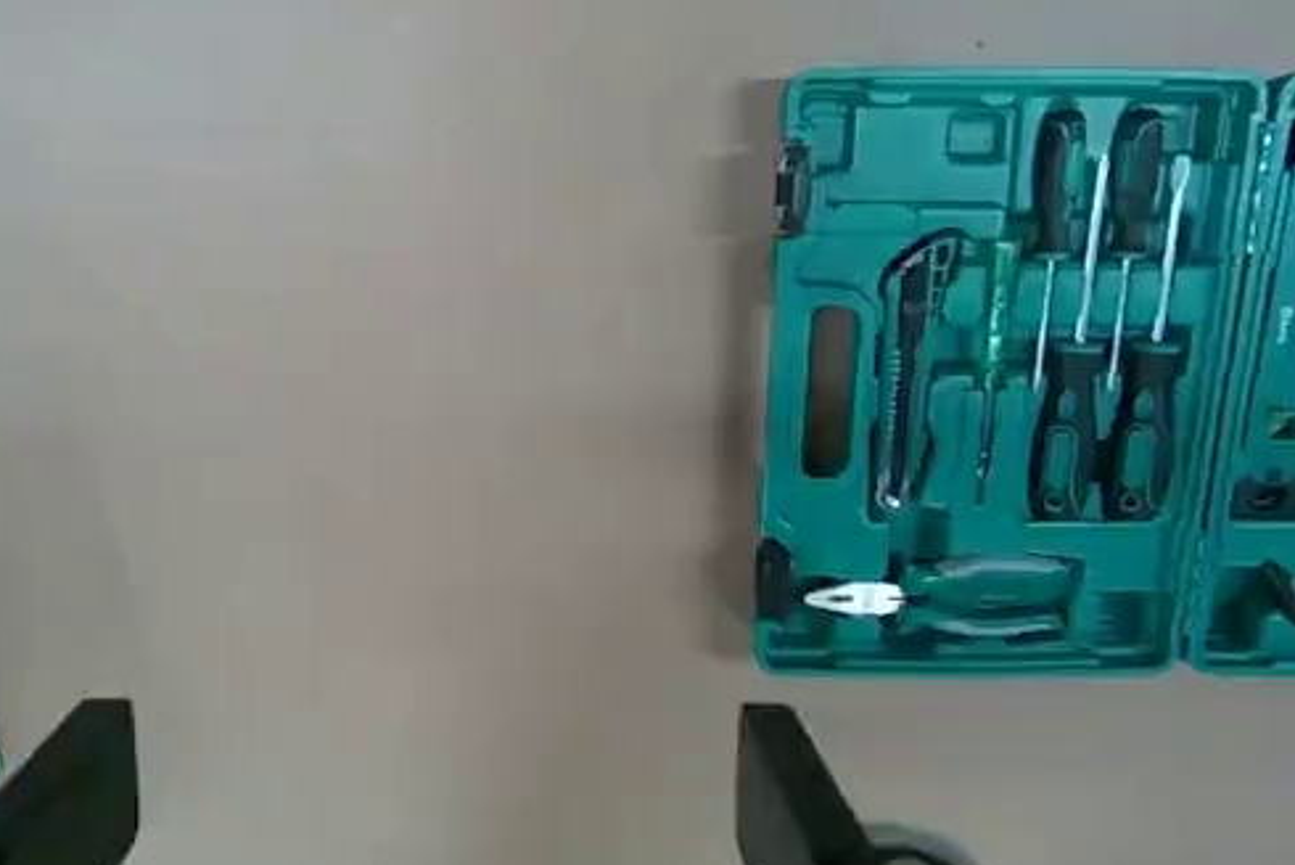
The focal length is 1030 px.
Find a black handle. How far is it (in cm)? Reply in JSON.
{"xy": [1066, 432], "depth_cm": 58.7}
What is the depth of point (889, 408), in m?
0.589
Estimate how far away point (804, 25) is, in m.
0.567
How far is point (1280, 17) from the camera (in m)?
0.559
